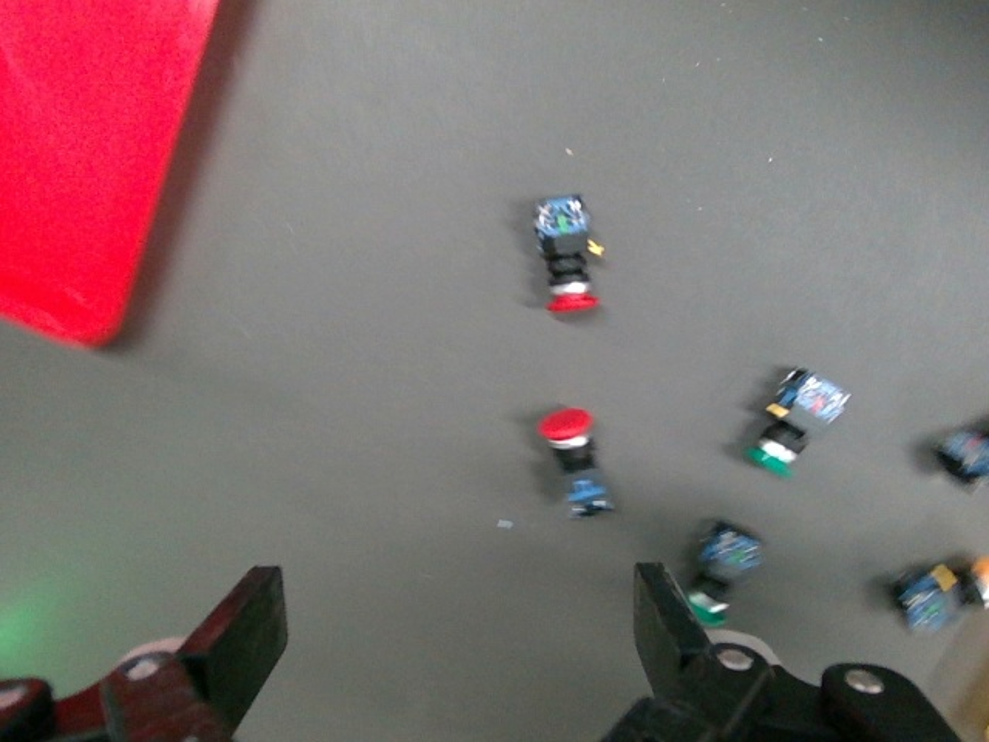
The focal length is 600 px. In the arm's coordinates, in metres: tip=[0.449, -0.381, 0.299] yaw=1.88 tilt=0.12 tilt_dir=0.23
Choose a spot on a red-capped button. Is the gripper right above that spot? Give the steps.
Red-capped button: at (567, 424)
Going straight down, the gripper lands at: (489, 377)
Offset right in the picture: about 0.058 m
Offset up in the picture: about -0.030 m
Picture right, in the arm's axes = (cos(yaw), sin(yaw)) = (cos(1.88), sin(1.88)) = (-0.304, 0.953)
Picture up, in the arm's axes = (-sin(yaw), cos(yaw)) = (-0.953, -0.304)
Move = offset right * picture right + offset up * picture up = 0.058 * (-0.304, 0.953) + (-0.030) * (-0.953, -0.304) = (0.011, 0.064) m
New position = tip + move = (0.449, -0.381) + (0.011, 0.064) = (0.460, -0.317) m
Length of the move = sqrt(0.011^2 + 0.064^2) = 0.065 m
Lined up (within 0.02 m)? 0.065 >= 0.02, so no
